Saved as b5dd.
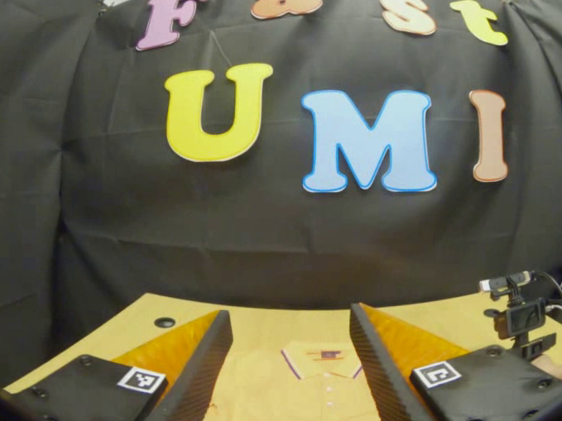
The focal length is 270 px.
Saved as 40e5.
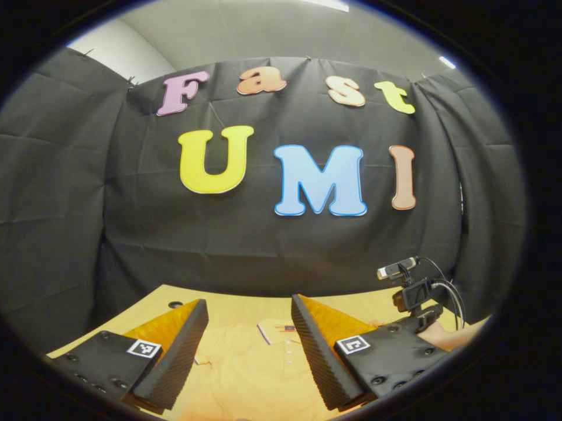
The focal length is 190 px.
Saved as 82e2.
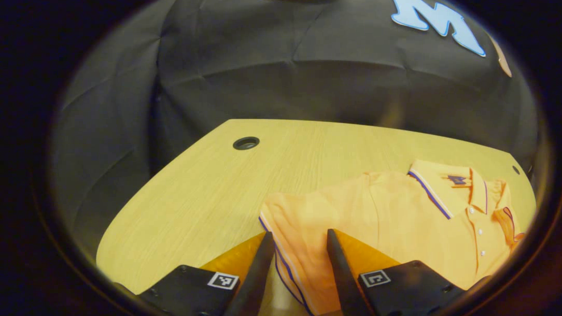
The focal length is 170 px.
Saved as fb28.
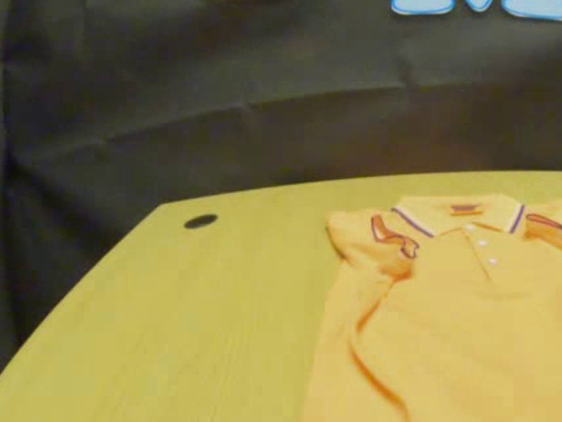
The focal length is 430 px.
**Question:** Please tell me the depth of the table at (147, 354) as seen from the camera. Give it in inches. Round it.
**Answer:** 14 inches

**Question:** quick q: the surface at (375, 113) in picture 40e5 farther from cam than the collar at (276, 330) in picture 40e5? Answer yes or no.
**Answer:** yes

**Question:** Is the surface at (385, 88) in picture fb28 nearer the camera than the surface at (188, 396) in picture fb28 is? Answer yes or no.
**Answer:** no

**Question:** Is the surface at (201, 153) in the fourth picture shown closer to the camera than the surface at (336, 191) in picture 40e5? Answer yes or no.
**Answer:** no

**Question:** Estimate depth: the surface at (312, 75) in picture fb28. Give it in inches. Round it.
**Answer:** 31 inches

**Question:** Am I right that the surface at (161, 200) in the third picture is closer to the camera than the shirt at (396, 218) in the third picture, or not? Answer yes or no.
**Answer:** no

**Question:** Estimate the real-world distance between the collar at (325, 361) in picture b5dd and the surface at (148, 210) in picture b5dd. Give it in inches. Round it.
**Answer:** 27 inches

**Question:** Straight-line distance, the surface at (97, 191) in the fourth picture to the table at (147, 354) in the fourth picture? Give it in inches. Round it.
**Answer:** 28 inches

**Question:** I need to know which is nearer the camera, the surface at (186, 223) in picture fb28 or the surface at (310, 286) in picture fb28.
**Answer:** the surface at (310, 286) in picture fb28

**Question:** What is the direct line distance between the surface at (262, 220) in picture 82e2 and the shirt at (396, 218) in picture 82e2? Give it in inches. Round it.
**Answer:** 6 inches

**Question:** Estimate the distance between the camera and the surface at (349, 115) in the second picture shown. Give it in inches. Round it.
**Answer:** 30 inches

